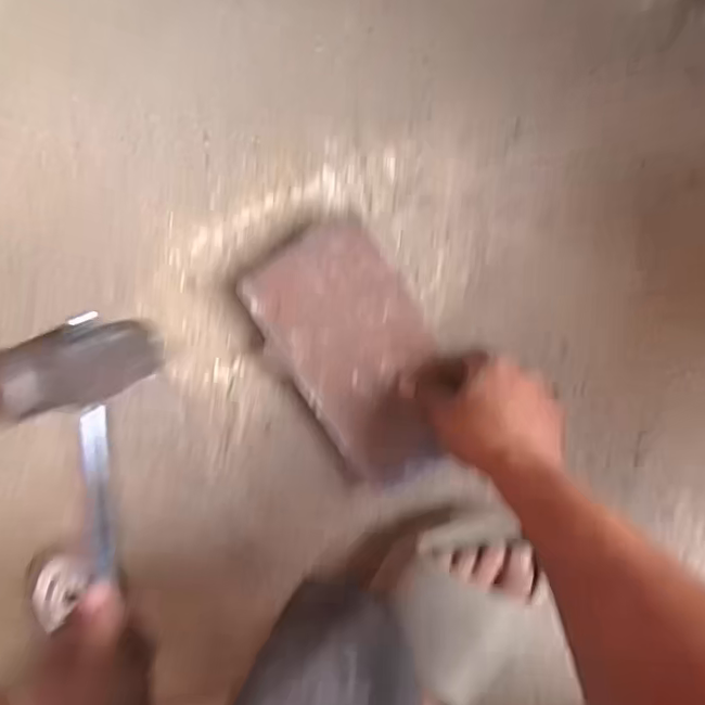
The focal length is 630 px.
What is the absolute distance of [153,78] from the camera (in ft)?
1.813

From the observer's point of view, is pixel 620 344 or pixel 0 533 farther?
pixel 0 533

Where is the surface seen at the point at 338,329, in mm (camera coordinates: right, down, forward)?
(-11, -19, 509)

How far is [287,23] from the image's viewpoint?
21.36 inches

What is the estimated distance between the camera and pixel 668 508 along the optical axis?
49.9 centimetres

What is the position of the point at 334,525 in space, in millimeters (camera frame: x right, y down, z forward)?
(-15, 147, 533)

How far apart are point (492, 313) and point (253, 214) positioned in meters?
0.224

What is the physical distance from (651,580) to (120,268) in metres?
0.479

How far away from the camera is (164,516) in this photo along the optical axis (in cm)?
55.3

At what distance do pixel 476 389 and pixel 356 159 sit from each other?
0.235 m

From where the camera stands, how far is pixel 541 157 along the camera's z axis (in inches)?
20.18

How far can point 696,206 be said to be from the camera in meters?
0.499

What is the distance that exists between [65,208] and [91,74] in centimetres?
12.1

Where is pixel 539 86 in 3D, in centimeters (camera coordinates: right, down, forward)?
(15.1, -21.5, 50.7)

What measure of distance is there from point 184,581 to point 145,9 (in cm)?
49.9

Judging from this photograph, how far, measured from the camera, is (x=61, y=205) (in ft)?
1.860

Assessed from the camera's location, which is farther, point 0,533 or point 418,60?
point 0,533

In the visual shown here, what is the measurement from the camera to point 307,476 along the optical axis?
538 mm

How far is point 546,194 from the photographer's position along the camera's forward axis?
51.4 centimetres

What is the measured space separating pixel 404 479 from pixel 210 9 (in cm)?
43.6
